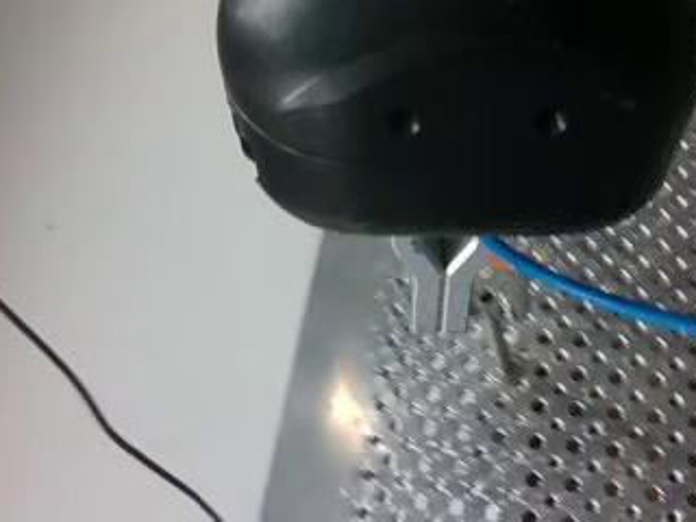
From the viewpoint of this photo, the surface at (x=375, y=368) is 39.8 cm away.
From the viewpoint of this photo, the surface at (x=61, y=281) is 49.6 cm away.
From the viewpoint of this photo, the surface at (x=159, y=118) is 53.3 cm away.
From the viewpoint of this photo, the surface at (x=135, y=218) is 50.0 cm away.
From the viewpoint of this photo, the surface at (x=92, y=190) is 52.3 cm away.
From the viewpoint of this photo, the surface at (x=373, y=286) is 42.0 cm away.
